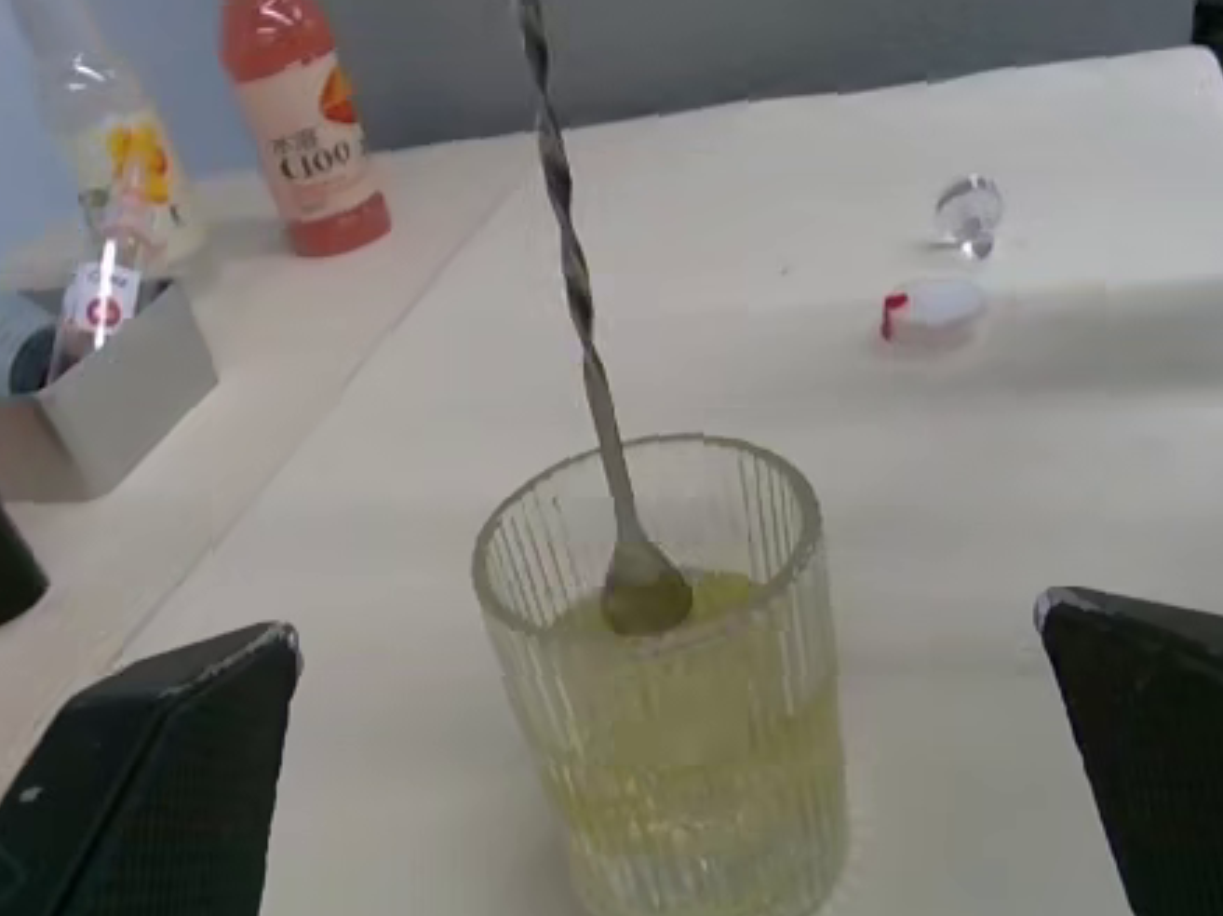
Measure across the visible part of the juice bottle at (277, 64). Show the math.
True size ~ 5.8 cm
Edge pixels: (231, 80), (332, 47)
Size in pixels = sqrt((332 - 231)**2 + (80 - 47)**2) = 106 px
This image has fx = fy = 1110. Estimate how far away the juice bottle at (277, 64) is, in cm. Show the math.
Depth = focal length * true size / size in pixels = 1110 * 5.8 / 106 = 60.7 cm
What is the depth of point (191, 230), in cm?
62.2
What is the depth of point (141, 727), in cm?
7.3
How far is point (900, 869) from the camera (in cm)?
24.7
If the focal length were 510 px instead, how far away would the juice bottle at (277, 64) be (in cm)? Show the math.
Depth = focal length * true size / size in pixels = 510 * 5.8 / 106 = 27.9 cm
